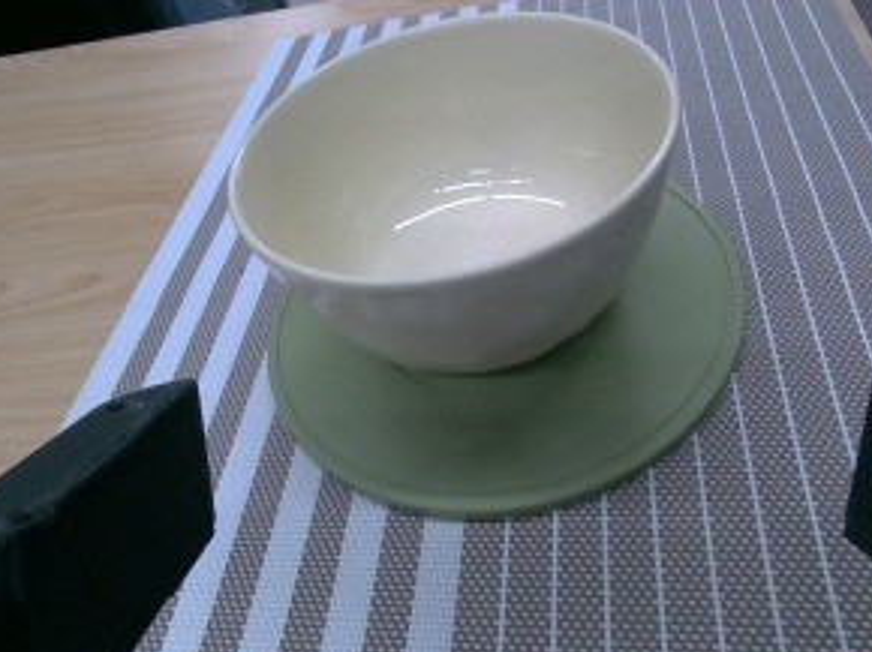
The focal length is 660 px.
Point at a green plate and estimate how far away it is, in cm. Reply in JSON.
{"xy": [500, 443], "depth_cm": 18.7}
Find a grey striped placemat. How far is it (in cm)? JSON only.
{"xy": [684, 602], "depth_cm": 15.6}
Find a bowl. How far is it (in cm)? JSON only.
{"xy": [446, 181], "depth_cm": 23.3}
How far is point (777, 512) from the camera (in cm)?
16.5
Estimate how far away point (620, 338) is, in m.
0.202
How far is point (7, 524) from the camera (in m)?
0.057
